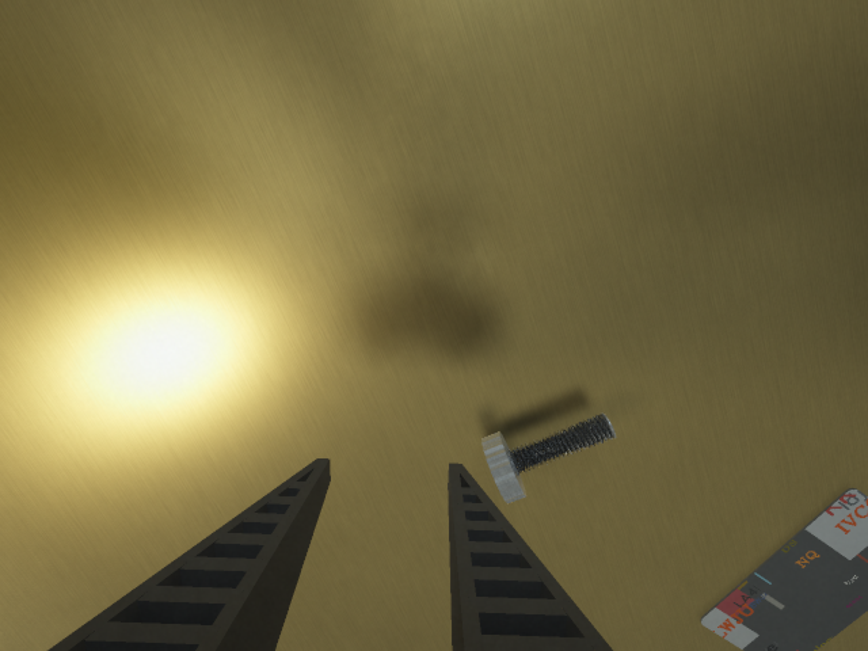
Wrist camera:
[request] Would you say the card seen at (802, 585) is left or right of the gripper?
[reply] right
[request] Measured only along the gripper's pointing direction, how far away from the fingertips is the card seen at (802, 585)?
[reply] 4.4 cm
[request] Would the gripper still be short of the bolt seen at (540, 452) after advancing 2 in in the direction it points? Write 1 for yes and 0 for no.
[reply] 0
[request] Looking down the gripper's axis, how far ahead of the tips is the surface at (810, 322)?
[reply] 4.6 cm
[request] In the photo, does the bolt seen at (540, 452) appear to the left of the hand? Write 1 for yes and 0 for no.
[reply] 0
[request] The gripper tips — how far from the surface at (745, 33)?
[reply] 16.6 cm
